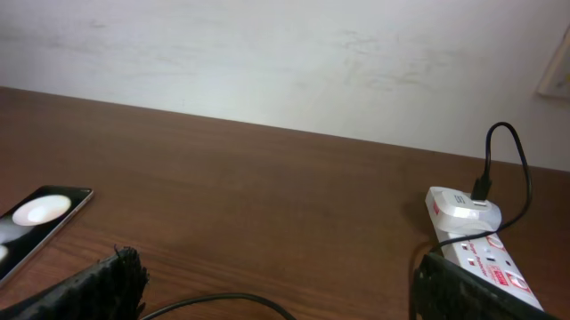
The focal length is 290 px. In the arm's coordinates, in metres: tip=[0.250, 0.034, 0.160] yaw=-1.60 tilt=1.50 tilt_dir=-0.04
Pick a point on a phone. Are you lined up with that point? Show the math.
Phone: at (30, 222)
Where the gripper would land, going straight down: below the image
Error right in the image ~ -0.277 m
Error up in the image ~ 0.184 m
Image right, in the arm's axes = (cos(yaw), sin(yaw)) = (cos(-1.60), sin(-1.60)) = (-0.029, -1.000)
Image up, in the arm's axes = (-sin(yaw), cos(yaw)) = (1.000, -0.029)
Move = error right * image right + error up * image up = -0.277 * (-0.029, -1.000) + 0.184 * (1.000, -0.029) = (0.192, 0.272) m
New position = tip + move = (0.250, 0.034) + (0.192, 0.272) = (0.442, 0.306) m
Length of the move = sqrt(0.192**2 + 0.272**2) = 0.333 m
Lined up (within 0.02 m)? 0.333 >= 0.02, so no
